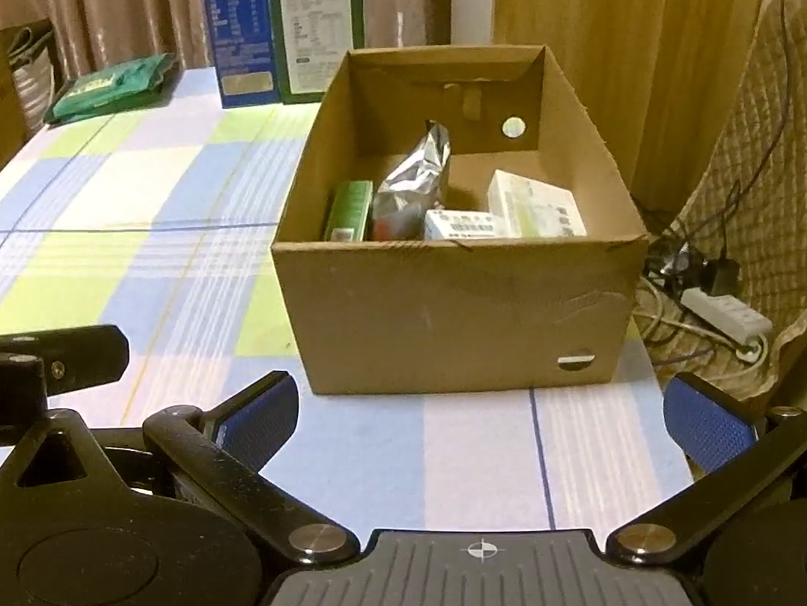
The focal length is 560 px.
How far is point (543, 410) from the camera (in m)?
0.356
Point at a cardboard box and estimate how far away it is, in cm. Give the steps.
Location: (461, 309)
Edges: (277, 225), (637, 212)
Apparent size = √((637 − 277)² + (225 − 212)²) = 360 px
Actual size ≈ 21.2 cm
Distance from the camera = focal length × actual size ÷ apparent size = 560 × 21.2 ÷ 360 = 33.0 cm
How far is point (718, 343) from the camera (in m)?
0.823
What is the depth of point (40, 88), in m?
1.253
